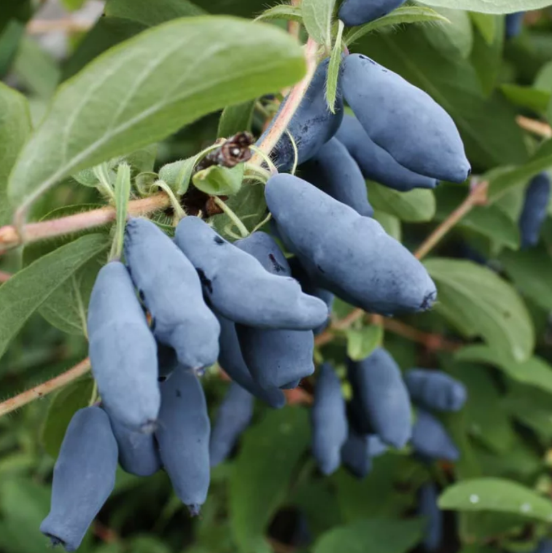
I need the length of the ripe blue fruit @ column 122, row 349. Answer in a sentence.
I make the ripe blue fruit @ column 122, row 349 about 2.4cm.
check: width of the ripe blue fruit @ column 122, row 349 < 2cm?
yes
Tell me the width of the blue elongated berry @ column 347, row 249 in the real world. Answer in a sentence.
It measures about 1.3cm.
Can you estimate how long the blue elongated berry @ column 347, row 249 is? Answer in a sentence.
I'd put the blue elongated berry @ column 347, row 249 at 3.1cm.
What's the depth of the ripe blue fruit @ column 122, row 349 in this frame? Tell me briefly.
Roughly 15.9cm.
distance from camera to the blue elongated berry @ column 347, row 249? Answer in a sentence.
That's 17.3cm.
